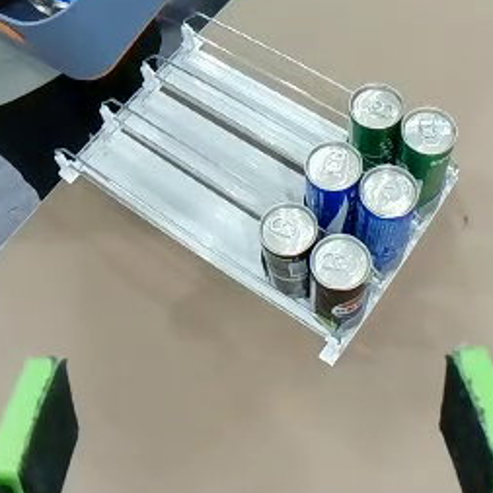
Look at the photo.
1. Which way should the camera pan to bring the green can at (x=427, y=131) to the centre of the view, left or right?
right
2. If I want a cropped picture showing the black can at (x=289, y=228) without the green can at (x=427, y=131), should I cut from the left or right side?
right
3. In image coordinates where y increases downward, which object has the smaller y value: the green can at (x=427, y=131) or the black can at (x=289, y=228)?
the green can
